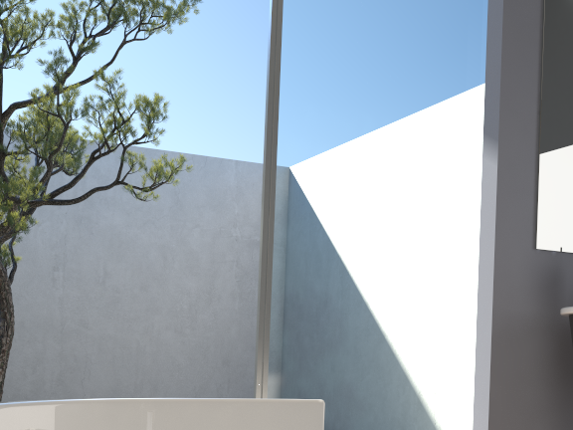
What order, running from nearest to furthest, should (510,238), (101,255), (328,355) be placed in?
(328,355), (510,238), (101,255)

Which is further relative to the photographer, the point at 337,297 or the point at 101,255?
the point at 101,255

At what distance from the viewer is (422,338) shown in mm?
3272

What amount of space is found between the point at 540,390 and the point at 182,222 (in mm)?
6140

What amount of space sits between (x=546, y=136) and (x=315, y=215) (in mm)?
999

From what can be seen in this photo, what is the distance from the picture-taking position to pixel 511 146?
11.1ft

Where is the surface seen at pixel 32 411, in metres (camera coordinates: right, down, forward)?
(-0.29, 0.22, 0.99)

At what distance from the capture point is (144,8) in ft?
17.6

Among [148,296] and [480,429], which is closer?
[480,429]

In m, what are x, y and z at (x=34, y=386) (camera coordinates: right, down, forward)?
(-2.39, 1.62, 8.30)

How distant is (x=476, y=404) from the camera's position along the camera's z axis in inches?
130

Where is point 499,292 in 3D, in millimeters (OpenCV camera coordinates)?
(807, 289, 3294)

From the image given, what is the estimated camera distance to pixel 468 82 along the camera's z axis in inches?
137

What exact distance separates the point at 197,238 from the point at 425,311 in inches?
237

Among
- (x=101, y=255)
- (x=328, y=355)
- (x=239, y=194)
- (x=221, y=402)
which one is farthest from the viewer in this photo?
(x=239, y=194)

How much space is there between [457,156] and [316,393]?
42.3 inches

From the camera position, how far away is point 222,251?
921cm

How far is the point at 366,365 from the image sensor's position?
3165mm

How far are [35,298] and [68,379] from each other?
2.75 ft

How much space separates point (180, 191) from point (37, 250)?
5.07 ft

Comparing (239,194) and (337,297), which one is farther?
(239,194)

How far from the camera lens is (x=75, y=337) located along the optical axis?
8.51 m

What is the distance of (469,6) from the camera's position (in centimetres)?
353
